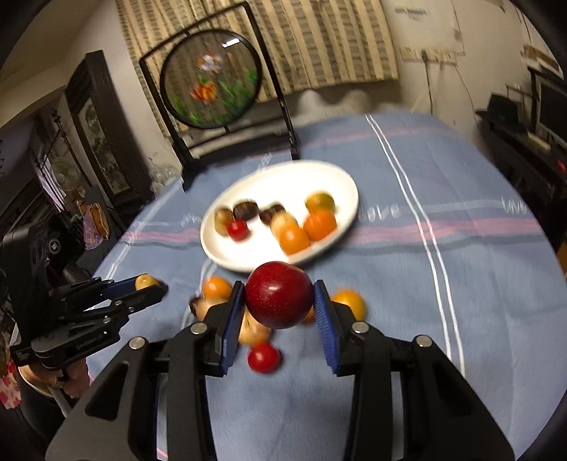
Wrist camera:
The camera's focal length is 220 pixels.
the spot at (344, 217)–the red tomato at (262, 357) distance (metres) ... 0.20
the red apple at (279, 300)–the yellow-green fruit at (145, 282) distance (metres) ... 0.16
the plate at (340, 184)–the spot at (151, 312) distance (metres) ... 0.36
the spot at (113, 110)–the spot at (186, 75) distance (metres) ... 1.27
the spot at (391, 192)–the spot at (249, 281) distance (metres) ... 0.29
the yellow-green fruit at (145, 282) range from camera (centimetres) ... 18
